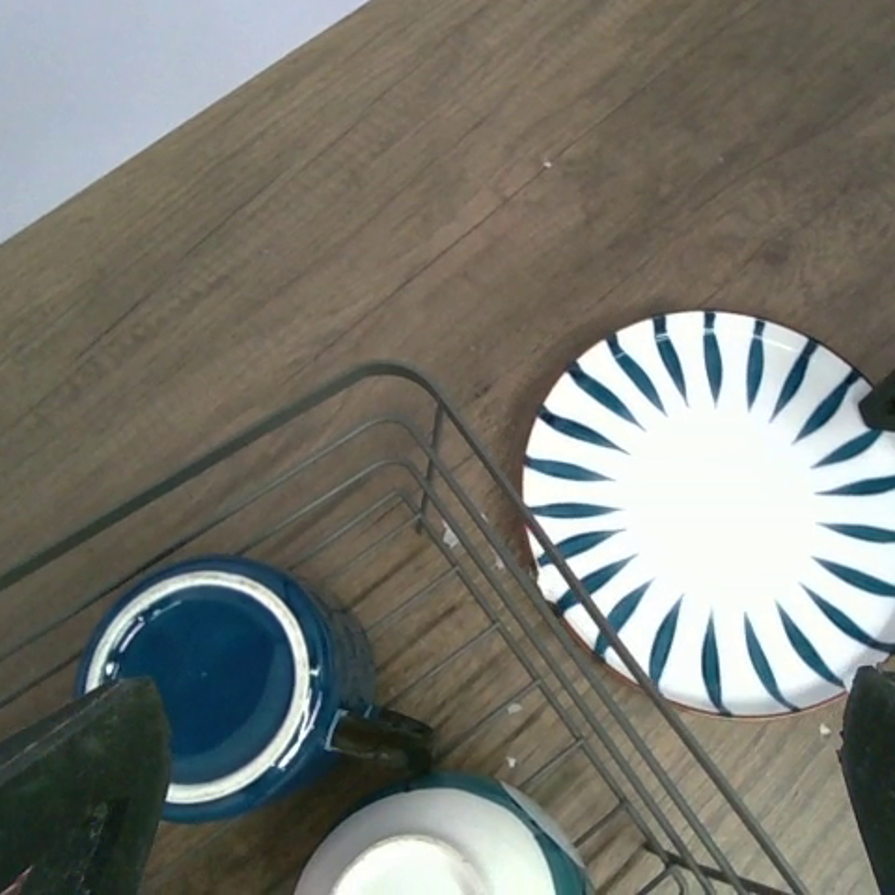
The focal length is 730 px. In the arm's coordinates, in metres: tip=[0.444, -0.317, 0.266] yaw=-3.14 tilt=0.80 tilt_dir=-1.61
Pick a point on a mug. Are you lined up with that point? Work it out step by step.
Mug: pixel (261, 670)
Where the gripper would land, going straight down: (479, 729)
Error right in the picture ≈ -0.070 m
Error up in the picture ≈ 0.017 m
Picture right, in the arm's axes = (cos(yaw), sin(yaw)) = (cos(-3.14), sin(-3.14)) = (-1.000, -0.002)
Picture up, in the arm's axes = (-sin(yaw), cos(yaw)) = (0.002, -1.000)
Move = error right × picture right + error up × picture up = -0.070 × (-1.000, -0.002) + 0.017 × (0.002, -1.000) = (0.070, -0.017) m
Target = tip + move = (0.444, -0.317) + (0.070, -0.017) = (0.514, -0.334) m
Distance to move = √(0.070² + (-0.017)²) = 0.072 m
Lined up (within 0.02 m)? 0.072 ≥ 0.02, so no
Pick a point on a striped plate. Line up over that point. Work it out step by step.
Striped plate: pixel (743, 526)
Where the gripper would land, going straight down: (479, 729)
Error right in the picture ≈ 0.130 m
Error up in the picture ≈ 0.093 m
Picture right, in the arm's axes = (cos(yaw), sin(yaw)) = (cos(-3.14), sin(-3.14)) = (-1.000, -0.002)
Picture up, in the arm's axes = (-sin(yaw), cos(yaw)) = (0.002, -1.000)
Move = error right × picture right + error up × picture up = 0.130 × (-1.000, -0.002) + 0.093 × (0.002, -1.000) = (-0.130, -0.093) m
Target = tip + move = (0.444, -0.317) + (-0.130, -0.093) = (0.314, -0.410) m
Distance to move = √((-0.130)² + (-0.093)²) = 0.160 m
Lined up to begin with (within 0.02 m)? 0.160 ≥ 0.02, so no
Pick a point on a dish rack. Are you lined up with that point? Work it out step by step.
Dish rack: pixel (420, 550)
Where the gripper would land, going straight down: (479, 729)
Error right in the picture ≈ -0.029 m
Error up in the picture ≈ 0.081 m
Picture right, in the arm's axes = (cos(yaw), sin(yaw)) = (cos(-3.14), sin(-3.14)) = (-1.000, -0.002)
Picture up, in the arm's axes = (-sin(yaw), cos(yaw)) = (0.002, -1.000)
Move = error right × picture right + error up × picture up = -0.029 × (-1.000, -0.002) + 0.081 × (0.002, -1.000) = (0.029, -0.081) m
Target = tip + move = (0.444, -0.317) + (0.029, -0.081) = (0.473, -0.398) m
Distance to move = √(0.029² + (-0.081)²) = 0.086 m
Lined up (within 0.02 m)? 0.086 ≥ 0.02, so no
